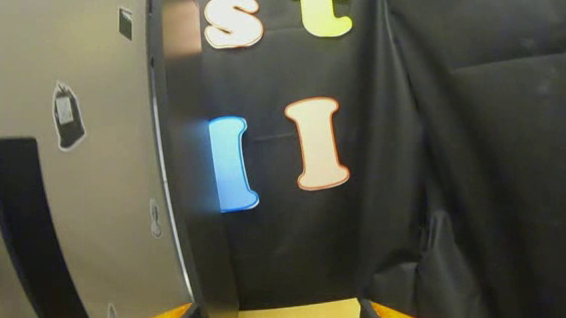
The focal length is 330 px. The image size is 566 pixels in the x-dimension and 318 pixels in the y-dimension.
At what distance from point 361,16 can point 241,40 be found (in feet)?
1.417

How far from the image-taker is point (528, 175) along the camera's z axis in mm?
540

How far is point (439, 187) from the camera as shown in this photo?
0.928 meters

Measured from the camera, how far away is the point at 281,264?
3.131ft

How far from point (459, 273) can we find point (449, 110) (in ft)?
1.763

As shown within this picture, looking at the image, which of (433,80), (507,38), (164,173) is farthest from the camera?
(433,80)

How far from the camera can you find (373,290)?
3.149 ft

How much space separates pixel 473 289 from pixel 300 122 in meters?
0.767

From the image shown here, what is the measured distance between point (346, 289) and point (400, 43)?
94.5cm

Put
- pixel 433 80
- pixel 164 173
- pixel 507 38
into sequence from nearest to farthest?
pixel 164 173
pixel 507 38
pixel 433 80

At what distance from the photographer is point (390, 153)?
3.216 feet

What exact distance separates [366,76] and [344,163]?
0.332m

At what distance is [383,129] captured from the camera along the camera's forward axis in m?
0.987

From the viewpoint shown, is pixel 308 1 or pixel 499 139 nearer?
pixel 499 139

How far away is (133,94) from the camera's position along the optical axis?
314mm

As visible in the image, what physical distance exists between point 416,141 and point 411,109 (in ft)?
0.384

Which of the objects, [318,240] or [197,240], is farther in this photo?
[318,240]

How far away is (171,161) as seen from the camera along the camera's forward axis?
0.382 metres

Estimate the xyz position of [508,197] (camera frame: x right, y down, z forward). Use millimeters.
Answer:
(514, 91, 602)

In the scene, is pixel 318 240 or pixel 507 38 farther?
pixel 318 240

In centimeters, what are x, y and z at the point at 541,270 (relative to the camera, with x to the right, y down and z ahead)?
(56.0, 26.2, 49.0)

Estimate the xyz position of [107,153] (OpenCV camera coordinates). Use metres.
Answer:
(-0.143, -0.006, 0.237)

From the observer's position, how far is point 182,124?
1.456ft
